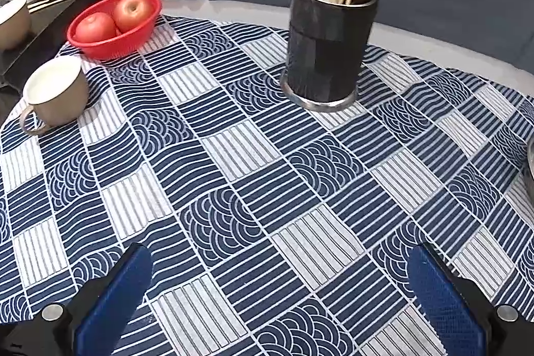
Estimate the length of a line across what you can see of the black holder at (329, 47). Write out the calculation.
True size ≈ 9.5 cm
Edges: (288, 39), (364, 49)
Size in the image = √((364 - 288)² + (49 - 39)²) = 77 px
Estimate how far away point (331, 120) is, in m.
0.426
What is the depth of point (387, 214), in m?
0.348
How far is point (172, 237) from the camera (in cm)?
31.6
